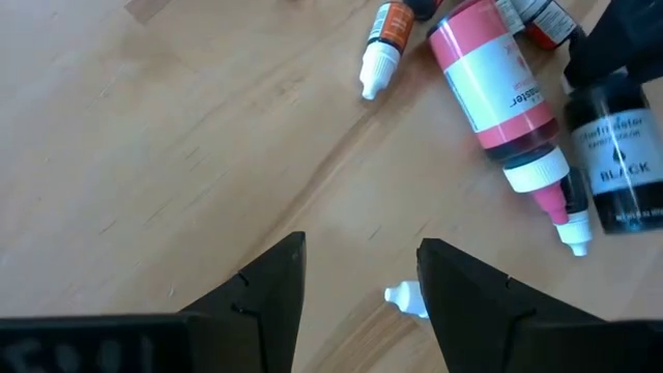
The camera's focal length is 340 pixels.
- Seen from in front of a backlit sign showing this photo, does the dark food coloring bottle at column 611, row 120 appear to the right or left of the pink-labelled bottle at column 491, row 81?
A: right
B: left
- A
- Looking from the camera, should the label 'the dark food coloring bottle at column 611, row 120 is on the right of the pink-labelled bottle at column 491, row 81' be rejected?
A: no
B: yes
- A
